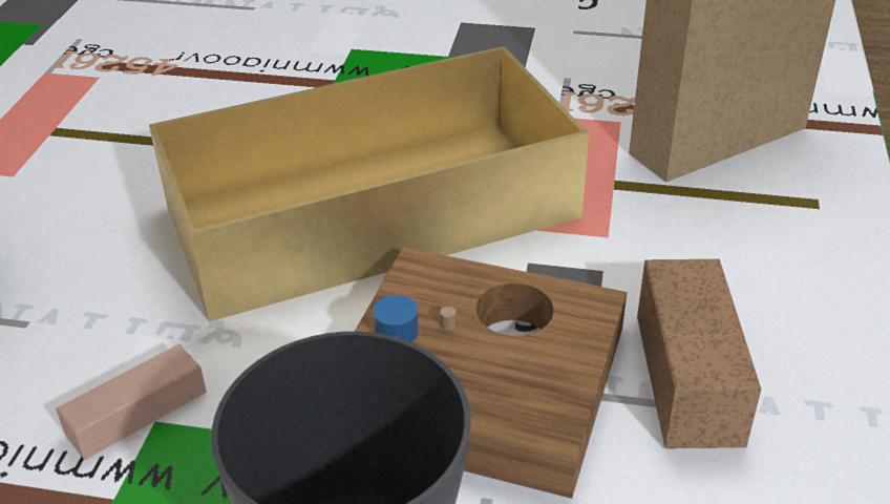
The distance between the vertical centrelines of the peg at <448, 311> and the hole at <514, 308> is 2.8 centimetres.
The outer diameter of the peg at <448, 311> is 0.6 centimetres.
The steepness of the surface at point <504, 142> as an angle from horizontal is 0 deg.
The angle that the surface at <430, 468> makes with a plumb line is 11 deg.
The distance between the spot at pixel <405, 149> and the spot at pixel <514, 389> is 19.2 centimetres.
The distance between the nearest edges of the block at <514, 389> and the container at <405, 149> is 1.0 centimetres.
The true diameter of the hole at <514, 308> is 3.1 centimetres.
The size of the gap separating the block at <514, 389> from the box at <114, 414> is 5.1 centimetres.
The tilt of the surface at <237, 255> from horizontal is 90 deg.
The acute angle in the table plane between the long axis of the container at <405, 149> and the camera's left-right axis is 23 deg.
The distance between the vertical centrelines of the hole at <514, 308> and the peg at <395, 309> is 4.8 centimetres.
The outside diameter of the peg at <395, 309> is 1.7 centimetres.
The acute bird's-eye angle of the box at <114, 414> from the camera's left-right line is 40 deg.
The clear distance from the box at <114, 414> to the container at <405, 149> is 2.9 centimetres.
